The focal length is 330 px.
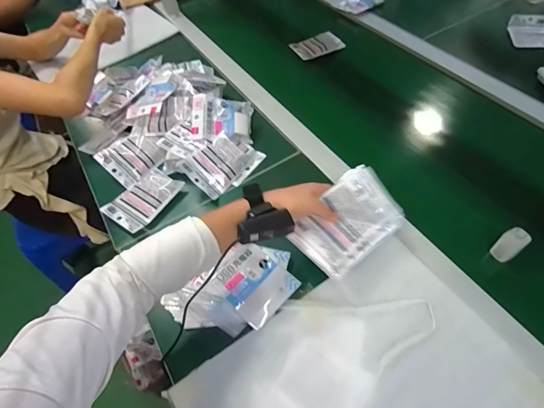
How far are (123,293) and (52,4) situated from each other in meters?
1.347

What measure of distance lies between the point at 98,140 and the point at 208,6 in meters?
0.753

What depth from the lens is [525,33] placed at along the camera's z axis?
85.4 centimetres

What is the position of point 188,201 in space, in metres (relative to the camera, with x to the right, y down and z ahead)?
(-0.167, -0.003, 0.677)

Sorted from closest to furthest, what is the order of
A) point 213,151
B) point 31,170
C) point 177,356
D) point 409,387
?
point 409,387 < point 177,356 < point 213,151 < point 31,170

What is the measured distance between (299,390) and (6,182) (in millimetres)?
827

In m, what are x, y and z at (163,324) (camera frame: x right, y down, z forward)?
(-0.159, 0.179, 0.496)

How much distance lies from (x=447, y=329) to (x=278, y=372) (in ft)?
0.801

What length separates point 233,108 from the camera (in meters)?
0.711

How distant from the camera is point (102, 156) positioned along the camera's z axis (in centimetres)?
70.2

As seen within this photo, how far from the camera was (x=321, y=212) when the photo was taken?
1.633 feet

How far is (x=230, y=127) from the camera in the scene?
0.700 m

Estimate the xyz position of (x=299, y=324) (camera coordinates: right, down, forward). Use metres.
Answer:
(0.041, 0.177, 0.481)

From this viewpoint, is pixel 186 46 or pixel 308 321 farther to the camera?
pixel 186 46

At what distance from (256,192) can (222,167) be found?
0.219 m

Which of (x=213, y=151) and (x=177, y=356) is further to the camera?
(x=213, y=151)

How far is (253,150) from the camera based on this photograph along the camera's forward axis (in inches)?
27.90

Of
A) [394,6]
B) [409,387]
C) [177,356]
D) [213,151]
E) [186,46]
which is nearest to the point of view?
[409,387]

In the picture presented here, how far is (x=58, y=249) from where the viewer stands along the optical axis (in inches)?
38.74

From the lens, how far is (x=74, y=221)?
93.2cm

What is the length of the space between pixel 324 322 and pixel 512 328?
0.265 m

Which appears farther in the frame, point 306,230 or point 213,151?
point 213,151

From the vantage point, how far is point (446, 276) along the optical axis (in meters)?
0.537
